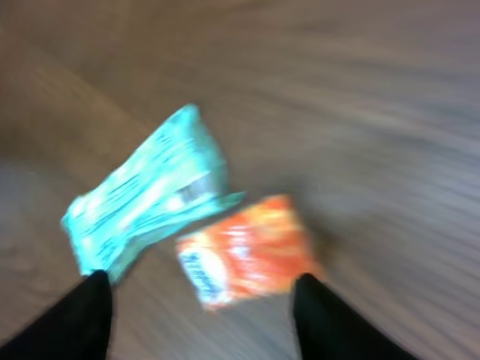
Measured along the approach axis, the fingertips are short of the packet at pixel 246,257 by 9 centimeters.
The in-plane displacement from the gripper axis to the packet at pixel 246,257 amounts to 2 centimeters to the right and 7 centimeters down.
